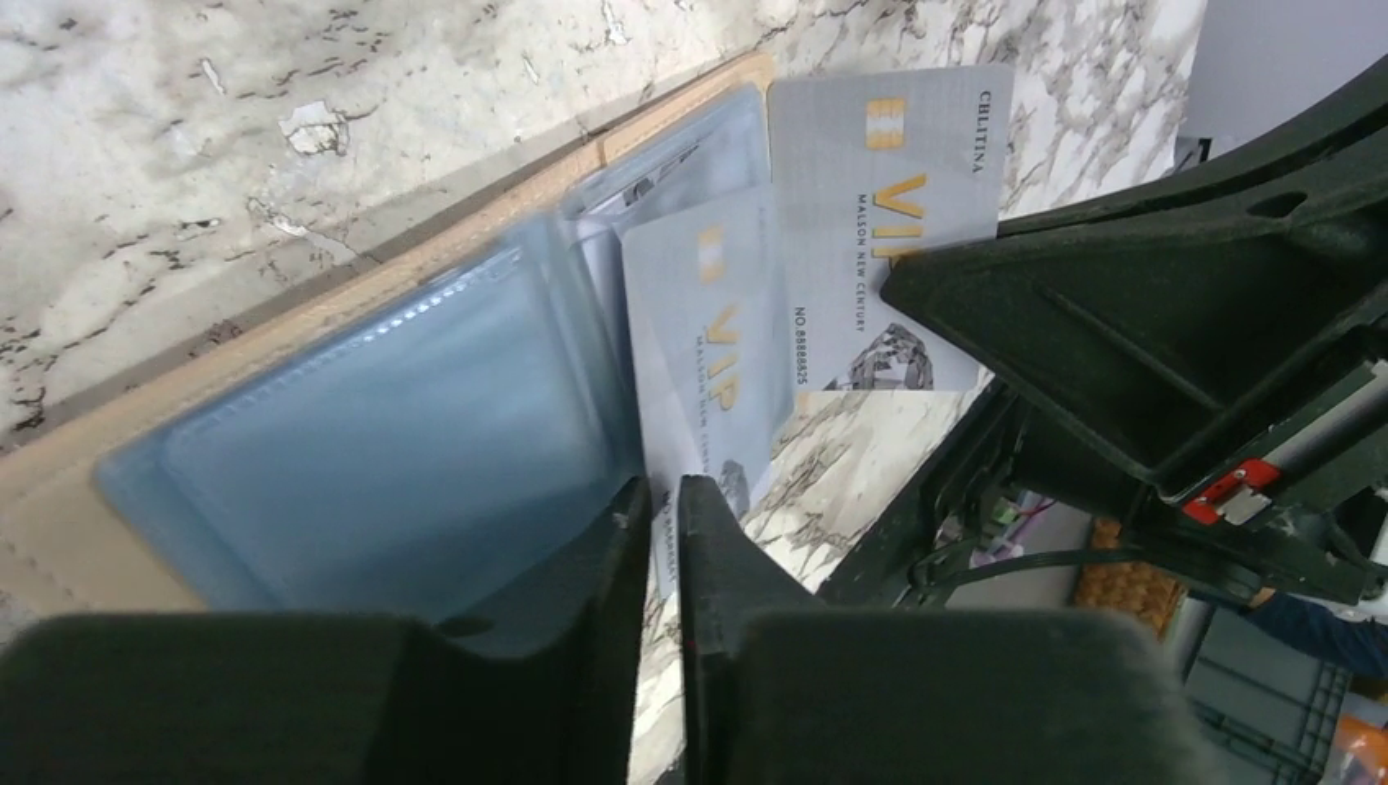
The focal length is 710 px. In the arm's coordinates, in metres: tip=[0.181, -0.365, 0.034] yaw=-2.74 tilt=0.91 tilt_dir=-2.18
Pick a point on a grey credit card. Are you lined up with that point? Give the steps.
Grey credit card: at (889, 139)
Spot straight below the gripper: (613, 463)
Error right in the image ≈ 0.071 m
Error up in the image ≈ 0.065 m
Image right, in the arm's axes = (cos(yaw), sin(yaw)) = (cos(-2.74), sin(-2.74)) = (-0.920, -0.391)
Image up, in the arm's axes = (-sin(yaw), cos(yaw)) = (0.391, -0.920)
Move = error right × image right + error up × image up = 0.071 × (-0.920, -0.391) + 0.065 × (0.391, -0.920) = (-0.040, -0.088) m
Target = tip + move = (0.181, -0.365) + (-0.040, -0.088) = (0.141, -0.453) m
Distance to move = √((-0.040)² + (-0.088)²) = 0.097 m
Lined up (within 0.02 m)? 0.097 ≥ 0.02, so no
